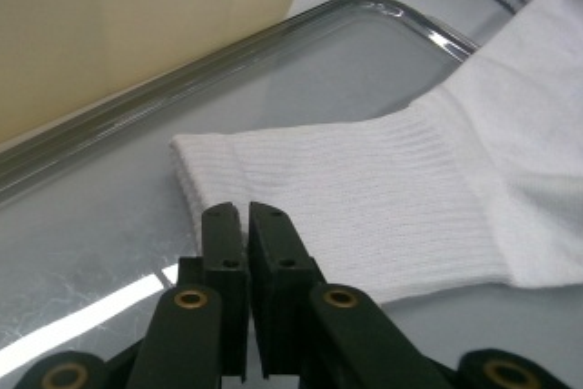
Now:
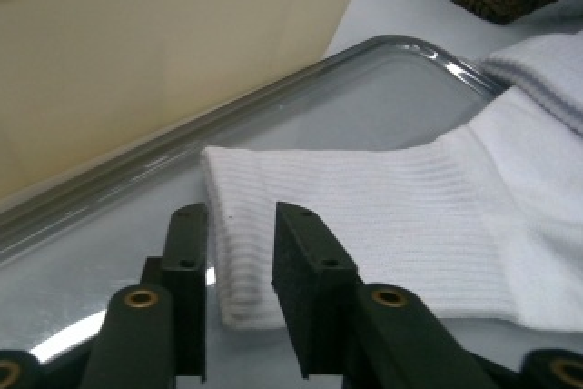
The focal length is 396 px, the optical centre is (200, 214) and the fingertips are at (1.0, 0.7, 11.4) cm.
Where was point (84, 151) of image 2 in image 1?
[23, 118]
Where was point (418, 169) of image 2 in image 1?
[397, 136]
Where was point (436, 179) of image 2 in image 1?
[416, 144]
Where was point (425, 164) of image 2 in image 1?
[403, 130]
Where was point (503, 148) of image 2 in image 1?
[483, 103]
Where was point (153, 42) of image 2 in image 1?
out of view
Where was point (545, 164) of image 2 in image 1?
[526, 117]
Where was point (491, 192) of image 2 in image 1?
[471, 153]
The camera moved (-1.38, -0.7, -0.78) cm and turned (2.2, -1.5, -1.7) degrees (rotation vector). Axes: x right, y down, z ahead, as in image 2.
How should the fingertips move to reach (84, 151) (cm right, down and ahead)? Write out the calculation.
Match in image 1: (23, 118)
Lens distortion: small
Without the rotation = (23, 118) rotated by (-2.2, 1.5, 1.7) degrees = (39, 130)
Parallax in x = 39 - 84 = -45 px
Pixels from centre = 39 - 200 = -161 px
Depth = (focal length * move right - pixels from centre * move ahead) / parallax = (396 * (-1.38) - (-161) * (-0.78)) / (-45) = (-546.48 - 125.58) / (-45) = -672.06 / (-45) = 14.9 cm
Right of the camera = (x - centre x) * depth / focal length = (84 - 200) * 14.9 / 396 = -4.4 cm
Down from the camera = (y - centre y) * depth / focal length = (151 - 214) * 14.9 / 396 = -2.4 cm
Offset = (right, down, depth) - fingertips = (-4.4, -2.4, 14.9) - (1.0, 0.7, 11.4) = (-5.4, -3.1, 3.5) cm
Is that point where the fingertips would close? no
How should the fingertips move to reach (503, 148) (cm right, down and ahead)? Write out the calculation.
Match in image 1: (483, 103)
Lens distortion: small
Without the rotation = (483, 103) rotated by (-2.2, 1.5, 1.7) degrees = (499, 126)
Parallax in y = 126 - 148 = -22 px
Pixels from centre = 126 - 214 = -88 px
Depth = (focal length * move down - pixels from centre * move ahead) / parallax = (396 * (-0.7) - (-88) * (-0.78)) / (-22) = (-277.2 - 68.64) / (-22) = -345.84 / (-22) = 15.7 cm
Right of the camera ≈ 12.2 cm
Down from the camera ≈ -2.7 cm
Offset = (right, down, depth) - fingertips = (12.2, -2.7, 15.7) - (1.0, 0.7, 11.4) = (11.2, -3.4, 4.3) cm
Is that point where the fingertips would close? no
